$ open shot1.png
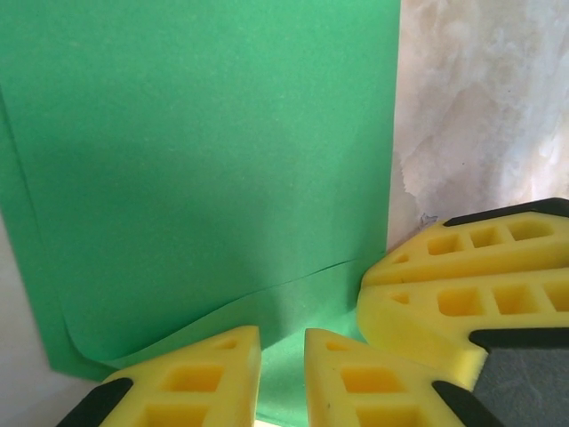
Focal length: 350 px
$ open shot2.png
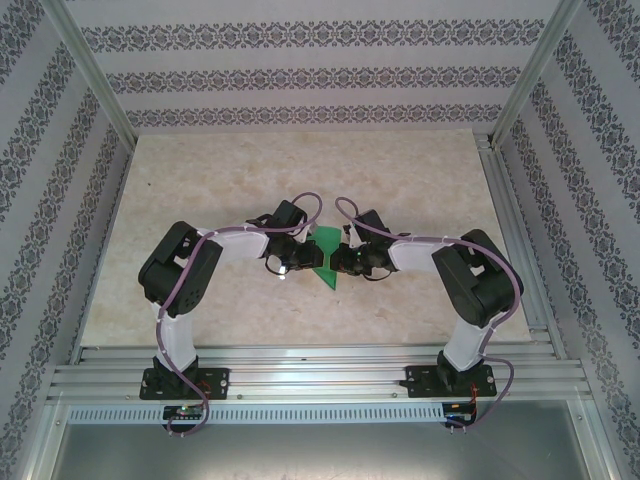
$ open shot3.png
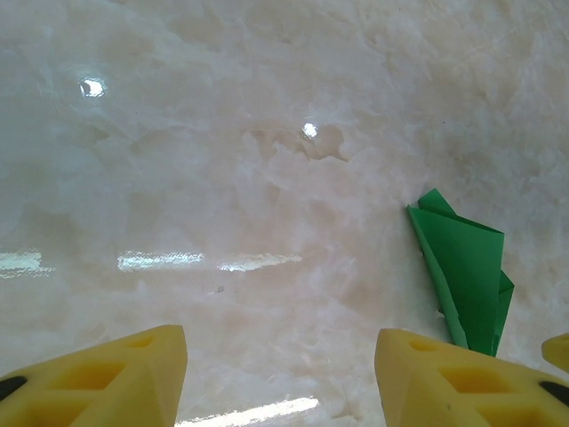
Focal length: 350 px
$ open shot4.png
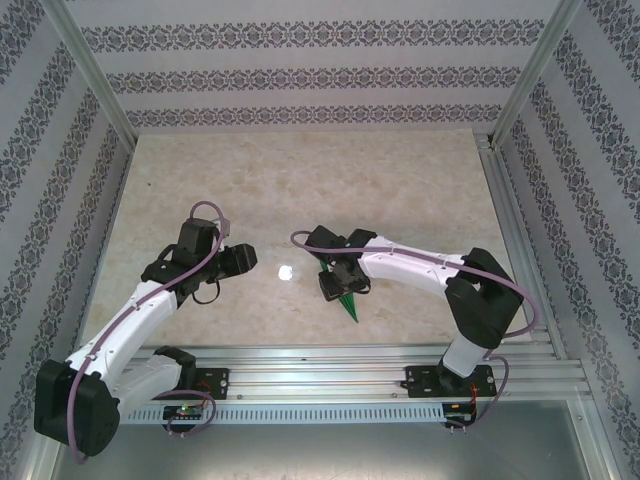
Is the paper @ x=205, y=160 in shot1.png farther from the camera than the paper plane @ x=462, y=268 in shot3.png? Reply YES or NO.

NO

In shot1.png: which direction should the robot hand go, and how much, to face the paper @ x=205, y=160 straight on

Left by 1.7 centimetres / up by 5.0 centimetres

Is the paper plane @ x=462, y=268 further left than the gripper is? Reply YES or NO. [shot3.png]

NO

